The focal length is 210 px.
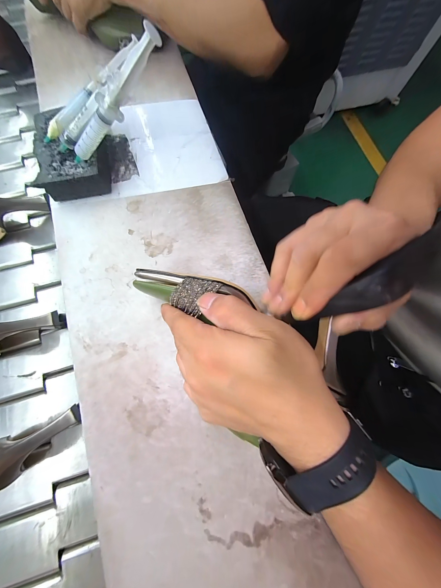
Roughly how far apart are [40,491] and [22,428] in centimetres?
7.5

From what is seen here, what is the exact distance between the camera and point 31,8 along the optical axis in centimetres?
37.2

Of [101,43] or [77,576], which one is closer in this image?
[77,576]

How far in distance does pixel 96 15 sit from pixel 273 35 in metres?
0.286

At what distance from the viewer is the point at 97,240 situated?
268mm

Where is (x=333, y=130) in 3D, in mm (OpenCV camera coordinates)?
(684, -990, 1276)

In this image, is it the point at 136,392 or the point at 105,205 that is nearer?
the point at 136,392

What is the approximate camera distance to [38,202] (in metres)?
0.321

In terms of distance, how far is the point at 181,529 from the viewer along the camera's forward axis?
0.197 metres

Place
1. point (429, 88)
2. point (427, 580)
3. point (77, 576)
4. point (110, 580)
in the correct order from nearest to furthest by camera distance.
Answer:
point (427, 580)
point (110, 580)
point (77, 576)
point (429, 88)

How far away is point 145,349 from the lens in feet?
0.793

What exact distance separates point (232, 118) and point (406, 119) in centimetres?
158.8

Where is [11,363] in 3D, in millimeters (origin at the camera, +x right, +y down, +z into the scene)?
(-284, 94, 285)

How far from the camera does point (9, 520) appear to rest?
9.48 inches

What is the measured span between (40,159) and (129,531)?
1.391ft

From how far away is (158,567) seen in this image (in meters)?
0.189

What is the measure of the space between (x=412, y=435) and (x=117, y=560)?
36.1 centimetres

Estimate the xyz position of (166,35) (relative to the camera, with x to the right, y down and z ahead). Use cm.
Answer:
(-8.9, -42.1, 34.2)

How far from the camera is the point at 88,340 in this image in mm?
241

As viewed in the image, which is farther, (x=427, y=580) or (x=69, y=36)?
(x=69, y=36)

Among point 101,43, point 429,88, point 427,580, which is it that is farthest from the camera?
point 429,88

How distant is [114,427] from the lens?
21.9cm

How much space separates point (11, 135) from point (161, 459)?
0.592m
